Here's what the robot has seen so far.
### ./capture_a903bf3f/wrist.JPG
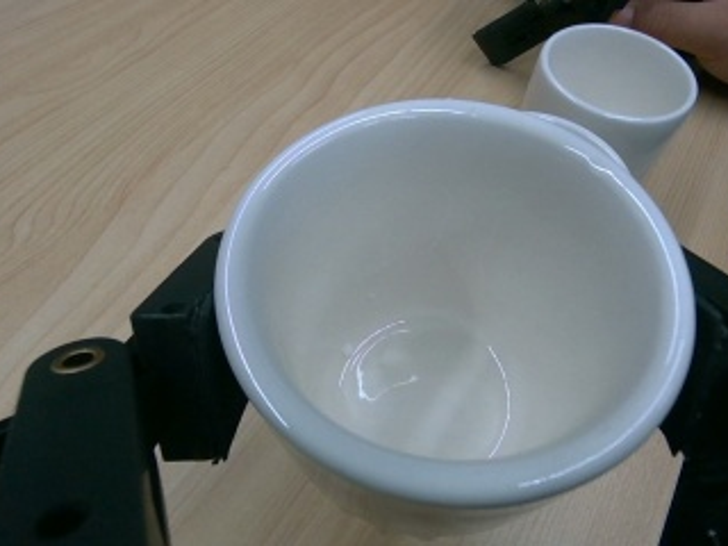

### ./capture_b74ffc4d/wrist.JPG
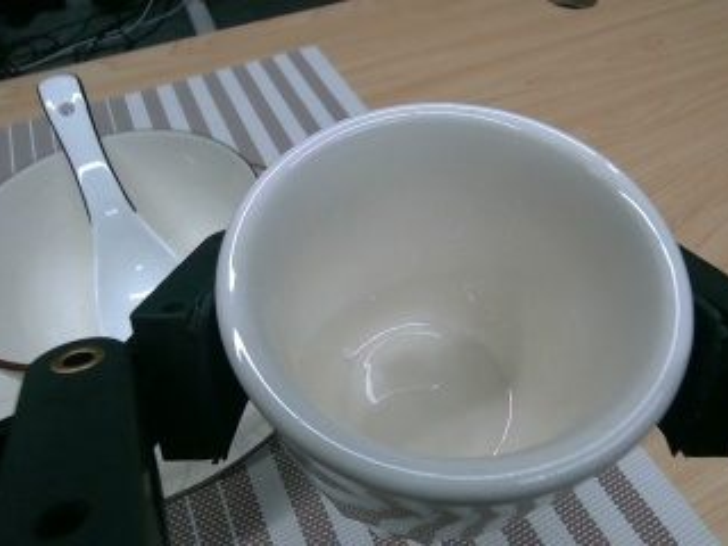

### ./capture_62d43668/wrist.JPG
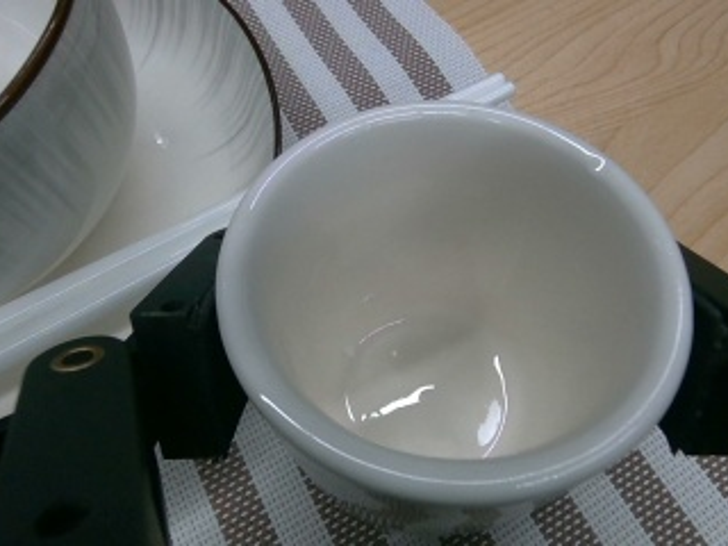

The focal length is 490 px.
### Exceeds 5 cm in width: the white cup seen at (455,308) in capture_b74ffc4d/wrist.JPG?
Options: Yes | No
Yes

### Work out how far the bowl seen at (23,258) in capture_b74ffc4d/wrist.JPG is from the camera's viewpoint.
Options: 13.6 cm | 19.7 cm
19.7 cm

